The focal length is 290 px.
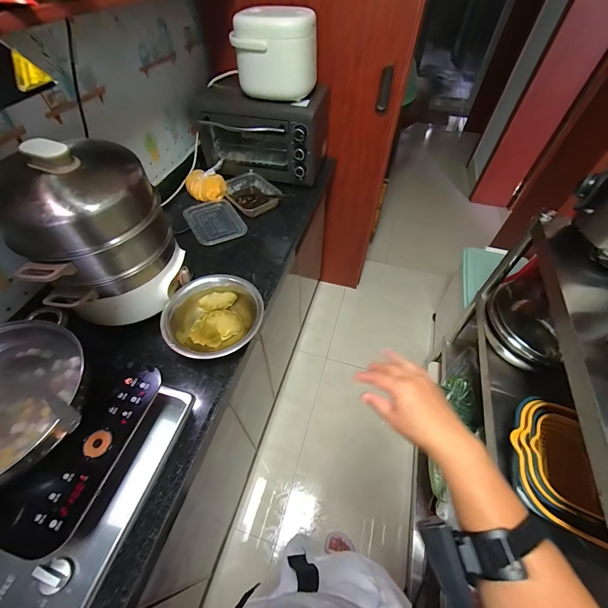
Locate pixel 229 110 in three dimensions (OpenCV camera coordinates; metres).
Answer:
(-0.244, -0.630, 0.954)

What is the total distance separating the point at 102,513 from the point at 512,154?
275.0 cm

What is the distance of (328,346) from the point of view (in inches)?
61.63

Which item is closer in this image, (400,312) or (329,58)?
(329,58)

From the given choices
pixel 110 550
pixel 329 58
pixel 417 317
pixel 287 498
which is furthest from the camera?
pixel 417 317

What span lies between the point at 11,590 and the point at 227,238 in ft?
2.70

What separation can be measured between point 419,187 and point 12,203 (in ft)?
8.32

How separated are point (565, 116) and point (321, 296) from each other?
1.87m

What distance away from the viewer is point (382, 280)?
2.07m

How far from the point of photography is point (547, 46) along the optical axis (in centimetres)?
165.6

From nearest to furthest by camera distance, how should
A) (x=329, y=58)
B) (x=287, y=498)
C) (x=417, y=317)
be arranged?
(x=329, y=58)
(x=287, y=498)
(x=417, y=317)

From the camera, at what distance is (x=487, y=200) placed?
228.8 cm

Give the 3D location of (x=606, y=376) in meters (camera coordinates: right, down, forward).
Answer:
(0.498, 0.120, 0.482)

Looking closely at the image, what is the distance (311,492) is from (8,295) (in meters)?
1.17

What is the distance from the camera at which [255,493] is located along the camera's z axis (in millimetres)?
1183

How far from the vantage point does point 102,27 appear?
0.71 meters

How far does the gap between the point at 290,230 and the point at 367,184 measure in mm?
536

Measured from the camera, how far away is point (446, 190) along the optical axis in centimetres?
242.0

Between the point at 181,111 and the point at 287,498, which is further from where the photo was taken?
the point at 287,498

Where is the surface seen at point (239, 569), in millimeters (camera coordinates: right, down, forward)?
(-232, 953, 1054)

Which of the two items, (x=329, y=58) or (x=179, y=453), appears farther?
(x=329, y=58)

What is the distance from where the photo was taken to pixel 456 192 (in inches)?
95.23

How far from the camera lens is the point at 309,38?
823 millimetres
